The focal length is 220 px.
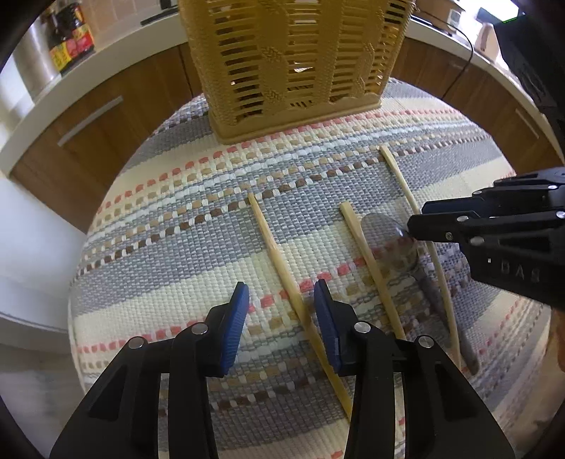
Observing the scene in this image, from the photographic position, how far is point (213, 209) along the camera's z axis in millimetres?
148

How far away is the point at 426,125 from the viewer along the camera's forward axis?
18.8 cm

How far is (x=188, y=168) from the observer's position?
0.164 metres

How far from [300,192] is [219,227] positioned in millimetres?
61

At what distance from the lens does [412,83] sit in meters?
0.419

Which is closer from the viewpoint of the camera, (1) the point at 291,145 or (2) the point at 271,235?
(2) the point at 271,235

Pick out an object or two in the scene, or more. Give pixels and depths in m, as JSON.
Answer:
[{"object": "yellow slotted basket", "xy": [292, 63], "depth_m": 0.120}, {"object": "metal spoon", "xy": [398, 243], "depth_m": 0.138}, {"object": "striped mat", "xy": [176, 247], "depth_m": 0.139}]

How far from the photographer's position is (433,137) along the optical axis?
0.182 metres

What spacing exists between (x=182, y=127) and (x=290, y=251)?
0.168m

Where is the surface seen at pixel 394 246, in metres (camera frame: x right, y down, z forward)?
(0.078, 0.009, 0.137)

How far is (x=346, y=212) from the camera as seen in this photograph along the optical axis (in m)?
0.145

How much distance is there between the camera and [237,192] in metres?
0.155

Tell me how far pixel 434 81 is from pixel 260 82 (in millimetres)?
665

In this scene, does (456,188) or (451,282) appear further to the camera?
(456,188)

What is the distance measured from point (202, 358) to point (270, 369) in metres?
0.063

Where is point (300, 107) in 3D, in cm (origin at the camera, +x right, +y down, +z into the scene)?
(1.6, -10.8, 16.3)

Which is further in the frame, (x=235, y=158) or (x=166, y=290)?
(x=235, y=158)

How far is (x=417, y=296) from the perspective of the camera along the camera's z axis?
0.124m
